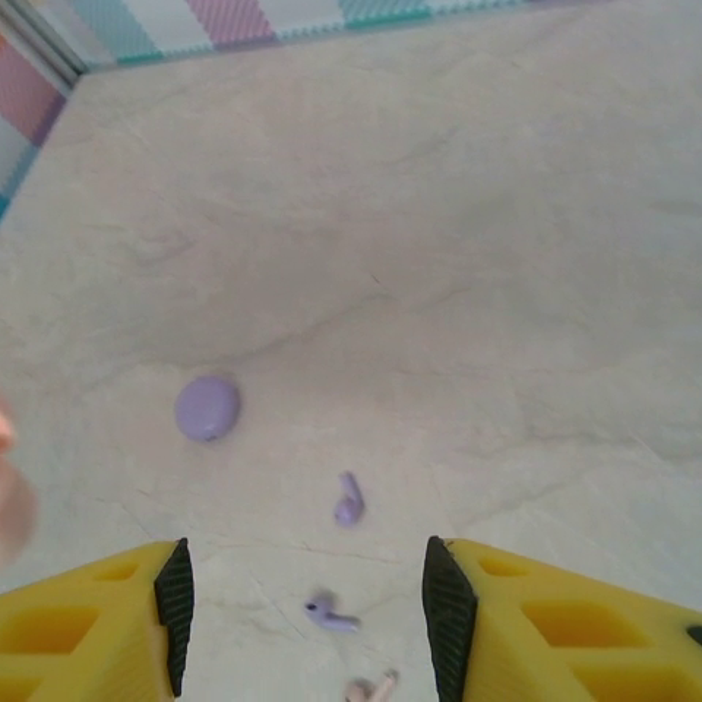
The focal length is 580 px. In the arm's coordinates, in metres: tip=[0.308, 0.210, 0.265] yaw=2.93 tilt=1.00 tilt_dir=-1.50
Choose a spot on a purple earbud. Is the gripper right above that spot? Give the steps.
Purple earbud: pixel (319, 610)
Spot straight below the gripper: (502, 624)
Error right in the image: about -0.101 m
Error up in the image: about 0.010 m
Image right, in the arm's axes = (cos(yaw), sin(yaw)) = (cos(2.93), sin(2.93)) = (-0.978, 0.210)
Image up, in the arm's axes = (-sin(yaw), cos(yaw)) = (-0.210, -0.978)
Move = error right * image right + error up * image up = -0.101 * (-0.978, 0.210) + 0.010 * (-0.210, -0.978) = (0.097, -0.031) m
Goal = tip + move = (0.308, 0.210) + (0.097, -0.031) = (0.405, 0.179) m
Distance to move = sqrt(0.097^2 + (-0.031)^2) = 0.102 m
Lined up (within 0.02 m)? 0.102 >= 0.02, so no
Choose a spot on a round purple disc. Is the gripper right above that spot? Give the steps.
Round purple disc: pixel (208, 401)
Spot straight below the gripper: (502, 624)
Error right in the image: about -0.179 m
Error up in the image: about 0.152 m
Image right, in the arm's axes = (cos(yaw), sin(yaw)) = (cos(2.93), sin(2.93)) = (-0.978, 0.210)
Image up, in the arm's axes = (-sin(yaw), cos(yaw)) = (-0.210, -0.978)
Move = error right * image right + error up * image up = -0.179 * (-0.978, 0.210) + 0.152 * (-0.210, -0.978) = (0.143, -0.186) m
Goal = tip + move = (0.308, 0.210) + (0.143, -0.186) = (0.451, 0.024) m
Distance to move = sqrt(0.143^2 + (-0.186)^2) = 0.235 m
Lined up (within 0.02 m)? 0.235 >= 0.02, so no
